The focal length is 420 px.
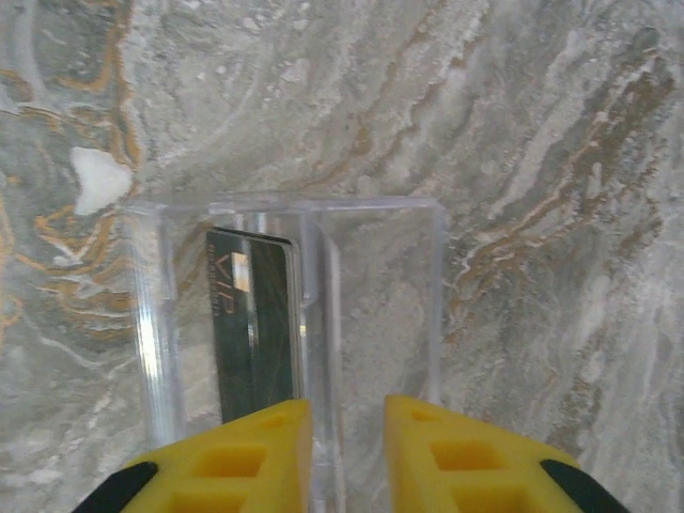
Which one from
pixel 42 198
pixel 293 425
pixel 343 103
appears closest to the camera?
pixel 293 425

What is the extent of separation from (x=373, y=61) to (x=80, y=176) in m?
0.11

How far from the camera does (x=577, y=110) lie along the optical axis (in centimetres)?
18.2

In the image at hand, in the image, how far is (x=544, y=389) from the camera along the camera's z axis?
0.20 m

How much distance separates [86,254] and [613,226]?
0.22m

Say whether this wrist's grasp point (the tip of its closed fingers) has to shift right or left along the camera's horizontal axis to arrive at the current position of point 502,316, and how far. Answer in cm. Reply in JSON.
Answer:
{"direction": "right", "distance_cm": 7.1}

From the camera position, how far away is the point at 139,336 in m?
0.15

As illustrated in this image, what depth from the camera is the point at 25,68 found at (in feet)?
0.41

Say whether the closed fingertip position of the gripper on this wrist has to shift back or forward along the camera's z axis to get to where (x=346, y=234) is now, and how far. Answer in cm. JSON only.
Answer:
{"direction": "forward", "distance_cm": 6.8}

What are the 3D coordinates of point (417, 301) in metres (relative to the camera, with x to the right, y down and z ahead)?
(0.031, 0.019, 0.175)

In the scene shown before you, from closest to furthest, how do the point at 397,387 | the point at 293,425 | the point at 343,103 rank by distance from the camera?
the point at 293,425
the point at 343,103
the point at 397,387

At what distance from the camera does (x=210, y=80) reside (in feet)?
0.46

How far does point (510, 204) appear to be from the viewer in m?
0.18

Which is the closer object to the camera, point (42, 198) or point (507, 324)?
point (42, 198)

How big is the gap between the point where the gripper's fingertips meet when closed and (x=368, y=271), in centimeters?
7.9

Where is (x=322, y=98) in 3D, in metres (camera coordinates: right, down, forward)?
(-0.008, -0.057, 0.150)

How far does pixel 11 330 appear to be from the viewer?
134 mm

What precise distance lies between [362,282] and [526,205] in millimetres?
81

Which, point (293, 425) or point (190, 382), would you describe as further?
point (190, 382)

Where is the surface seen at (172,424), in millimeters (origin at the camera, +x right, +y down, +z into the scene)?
(-63, 62, 154)

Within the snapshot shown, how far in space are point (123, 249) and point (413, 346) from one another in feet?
0.39

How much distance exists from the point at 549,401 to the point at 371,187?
14.1 centimetres

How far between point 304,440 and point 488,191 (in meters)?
0.13

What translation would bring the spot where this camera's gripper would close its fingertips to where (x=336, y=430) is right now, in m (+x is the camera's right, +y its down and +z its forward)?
(-0.004, 0.037, 0.080)

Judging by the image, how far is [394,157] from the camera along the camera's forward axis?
162mm

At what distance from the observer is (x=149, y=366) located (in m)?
0.15
